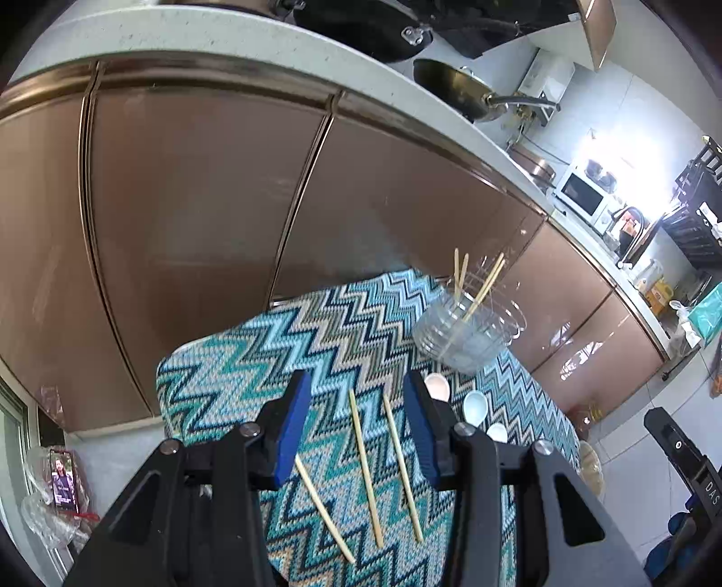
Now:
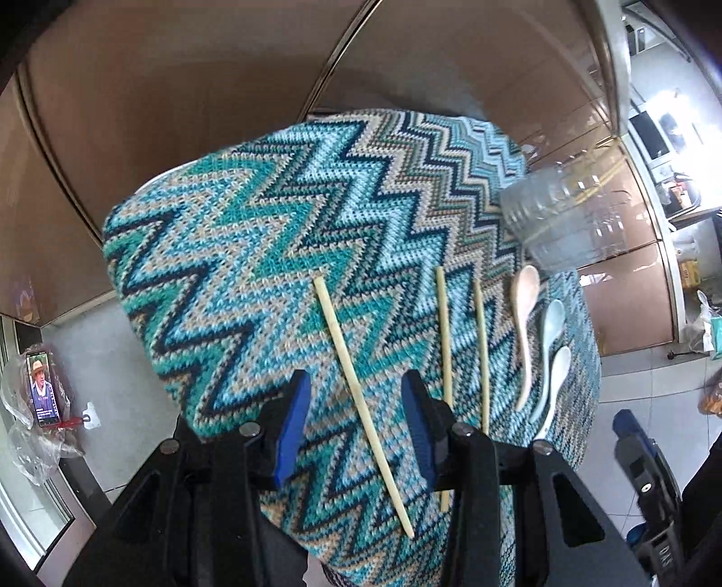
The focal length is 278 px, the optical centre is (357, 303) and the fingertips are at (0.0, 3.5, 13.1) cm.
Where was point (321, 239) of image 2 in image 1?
[273, 381]
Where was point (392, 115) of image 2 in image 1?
[319, 296]
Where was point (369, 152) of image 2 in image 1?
[303, 327]
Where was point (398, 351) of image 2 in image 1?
[324, 439]
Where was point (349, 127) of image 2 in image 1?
[289, 313]
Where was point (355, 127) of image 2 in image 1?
[293, 312]
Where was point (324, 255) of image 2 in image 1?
[275, 389]
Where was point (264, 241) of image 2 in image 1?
[243, 382]
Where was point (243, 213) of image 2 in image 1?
[232, 368]
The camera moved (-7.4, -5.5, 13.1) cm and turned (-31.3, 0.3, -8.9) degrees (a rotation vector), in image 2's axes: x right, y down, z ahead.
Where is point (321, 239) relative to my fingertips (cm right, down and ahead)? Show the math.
Match in image 1: (273, 381)
Lens distortion: too large to triangulate
Depth ≈ 16.6 cm
Right of the camera = (x - centre x) × depth / focal length = (321 - 357) × 16.6 / 278 = -2.1 cm
Down from the camera = (y - centre y) × depth / focal length = (239 - 303) × 16.6 / 278 = -3.8 cm
From the fingertips = (right, down, depth) - fingertips = (-2.1, -3.8, 16.6) - (0.0, 3.5, 13.1) = (-2.1, -7.3, 3.5) cm
Between the fingers? no
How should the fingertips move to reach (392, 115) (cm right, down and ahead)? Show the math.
Match in image 1: (319, 296)
Lens distortion: too large to triangulate
Depth ≈ 22.5 cm
Right of the camera ≈ 3.5 cm
Down from the camera ≈ -18.5 cm
From the fingertips = (right, down, depth) - fingertips = (3.5, -18.5, 22.5) - (0.0, 3.5, 13.1) = (3.5, -22.0, 9.4) cm
Between the fingers? no
